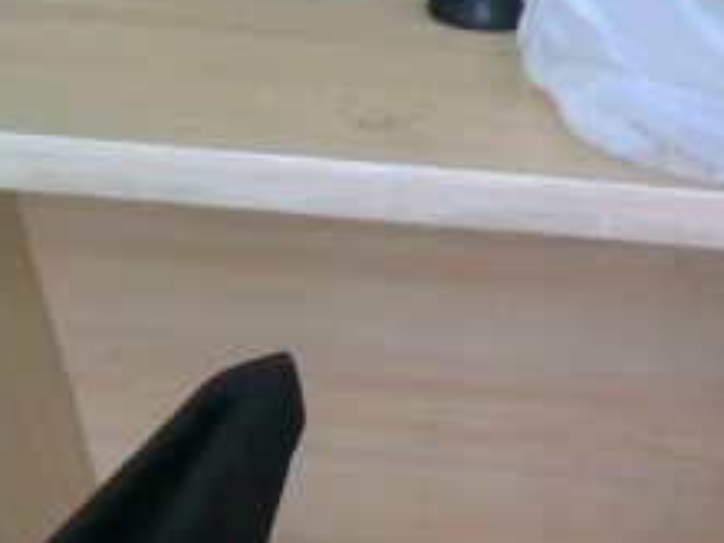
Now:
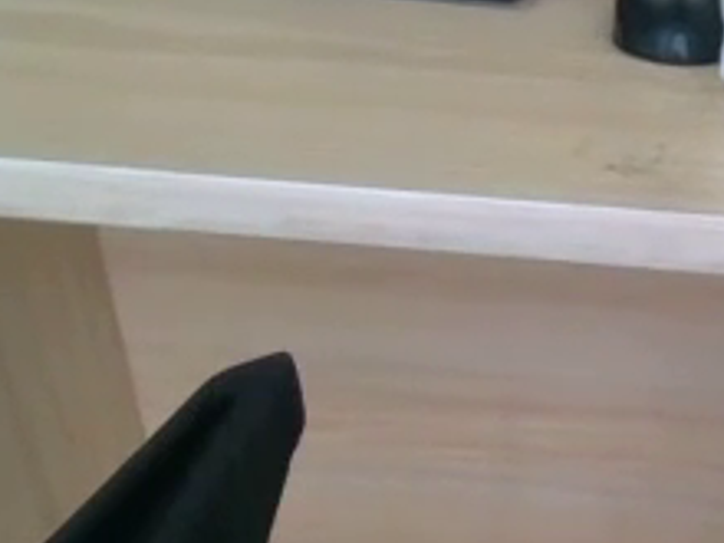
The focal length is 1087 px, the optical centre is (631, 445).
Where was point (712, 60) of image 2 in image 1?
[512, 26]
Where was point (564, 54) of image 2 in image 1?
[378, 21]
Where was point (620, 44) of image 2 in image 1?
[431, 11]
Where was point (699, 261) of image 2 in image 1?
[428, 213]
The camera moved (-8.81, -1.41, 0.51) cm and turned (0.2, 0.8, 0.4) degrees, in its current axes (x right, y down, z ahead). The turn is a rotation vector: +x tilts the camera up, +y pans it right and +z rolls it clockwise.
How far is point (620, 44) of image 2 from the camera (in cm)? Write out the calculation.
In image 1: (431, 11)
Lens distortion: small
Without the rotation = (431, 11) rotated by (-0.2, -0.8, -0.4) degrees = (413, 16)
Disparity in x = 413 − 620 = -207 px
Pixels from centre = 413 − 631 = -218 px
Depth = (focal length × move right − pixels from centre × move ahead) / disparity = (1087 × (-8.81) − (-218) × 0.51) / (-207) = (-9576.47 − (-111.18)) / (-207) = -9465.29 / (-207) = 45.7 cm
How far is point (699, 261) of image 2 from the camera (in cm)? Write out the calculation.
In image 1: (428, 213)
Lens distortion: small
Without the rotation = (428, 213) rotated by (-0.2, -0.8, -0.4) degrees = (411, 218)
Disparity in x = 411 − 699 = -288 px
Pixels from centre = 411 − 631 = -220 px
Depth = (focal length × move right − pixels from centre × move ahead) / disparity = (1087 × (-8.81) − (-220) × 0.51) / (-288) = (-9576.47 − (-112.2)) / (-288) = -9464.27 / (-288) = 32.9 cm
